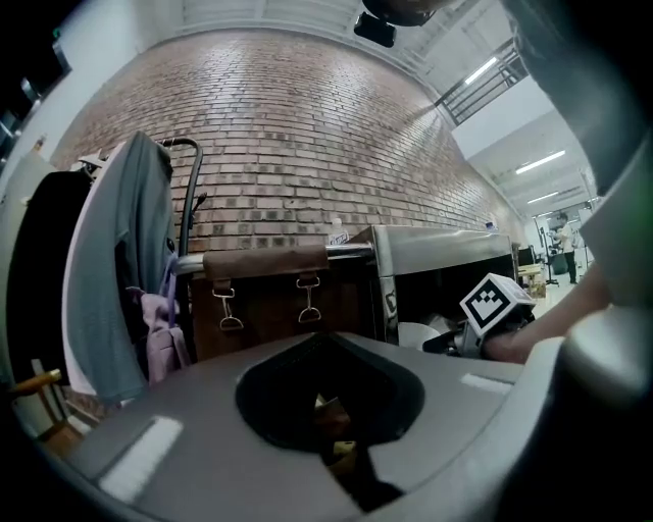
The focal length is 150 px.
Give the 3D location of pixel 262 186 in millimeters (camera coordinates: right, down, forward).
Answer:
(-291, -331, 632)

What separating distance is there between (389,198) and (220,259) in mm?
962

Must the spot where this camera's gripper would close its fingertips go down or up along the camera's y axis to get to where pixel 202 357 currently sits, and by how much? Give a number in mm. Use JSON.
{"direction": "down", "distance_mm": 101}

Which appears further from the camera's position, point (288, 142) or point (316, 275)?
point (288, 142)

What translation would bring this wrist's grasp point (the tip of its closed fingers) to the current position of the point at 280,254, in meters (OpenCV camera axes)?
(-0.064, -0.059, 0.069)

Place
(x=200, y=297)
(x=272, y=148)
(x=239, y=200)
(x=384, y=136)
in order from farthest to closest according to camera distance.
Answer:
(x=384, y=136) → (x=272, y=148) → (x=239, y=200) → (x=200, y=297)

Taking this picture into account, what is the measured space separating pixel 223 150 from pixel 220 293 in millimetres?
815

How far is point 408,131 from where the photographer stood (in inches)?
46.32

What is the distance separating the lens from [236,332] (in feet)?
0.580

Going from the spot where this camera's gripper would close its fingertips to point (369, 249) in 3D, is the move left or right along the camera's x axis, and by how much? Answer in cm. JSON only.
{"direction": "right", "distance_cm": 5.4}

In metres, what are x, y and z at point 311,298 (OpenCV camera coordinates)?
(-0.021, 0.053, 0.204)

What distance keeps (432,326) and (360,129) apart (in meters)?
1.267

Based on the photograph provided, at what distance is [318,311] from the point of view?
0.200m

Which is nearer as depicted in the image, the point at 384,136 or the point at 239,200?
the point at 239,200

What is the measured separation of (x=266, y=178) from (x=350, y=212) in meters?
0.438

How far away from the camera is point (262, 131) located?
0.665 m

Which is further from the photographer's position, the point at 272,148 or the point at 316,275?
the point at 272,148

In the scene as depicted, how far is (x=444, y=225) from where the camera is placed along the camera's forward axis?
107.3 cm

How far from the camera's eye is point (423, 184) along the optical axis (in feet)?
3.493

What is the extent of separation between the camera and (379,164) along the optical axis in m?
0.907

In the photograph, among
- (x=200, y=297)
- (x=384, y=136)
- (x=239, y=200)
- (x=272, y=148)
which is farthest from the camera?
(x=384, y=136)

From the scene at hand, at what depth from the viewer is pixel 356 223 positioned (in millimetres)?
767

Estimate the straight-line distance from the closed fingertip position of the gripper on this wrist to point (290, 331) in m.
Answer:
0.112

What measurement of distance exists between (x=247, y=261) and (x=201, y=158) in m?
0.502

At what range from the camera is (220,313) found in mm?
176

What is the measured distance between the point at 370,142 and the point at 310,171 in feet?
1.944

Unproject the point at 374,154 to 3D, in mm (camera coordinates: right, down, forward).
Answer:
(329, -717, 914)
